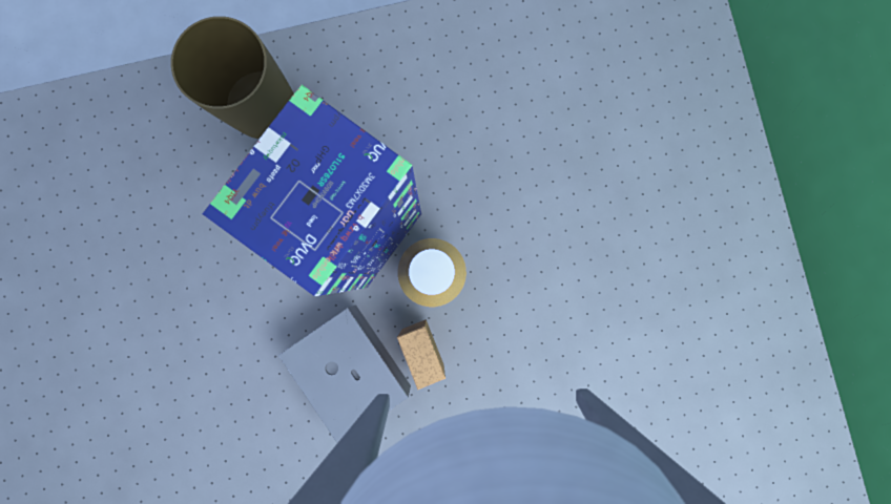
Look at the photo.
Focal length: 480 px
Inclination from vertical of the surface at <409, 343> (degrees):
90 deg
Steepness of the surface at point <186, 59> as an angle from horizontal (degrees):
89 deg
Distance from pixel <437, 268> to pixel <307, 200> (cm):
10.2 cm
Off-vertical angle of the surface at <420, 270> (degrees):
90 deg
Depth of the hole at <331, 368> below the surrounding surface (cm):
0.4 cm
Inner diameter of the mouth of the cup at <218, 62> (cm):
6.8 cm
